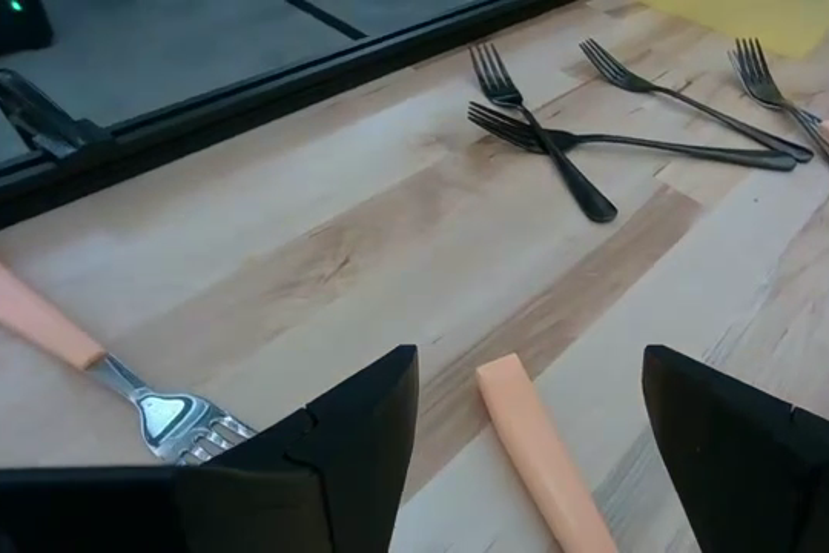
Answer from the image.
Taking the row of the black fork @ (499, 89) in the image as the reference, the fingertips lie below it.
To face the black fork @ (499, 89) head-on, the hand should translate 0.2 cm left and 6.3 cm up.
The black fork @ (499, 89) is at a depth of 33.9 cm.
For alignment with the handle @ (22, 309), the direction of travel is left.
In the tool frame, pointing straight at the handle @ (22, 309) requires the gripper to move down.
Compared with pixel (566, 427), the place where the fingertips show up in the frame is higher.
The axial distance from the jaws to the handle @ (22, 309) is 8.4 cm.
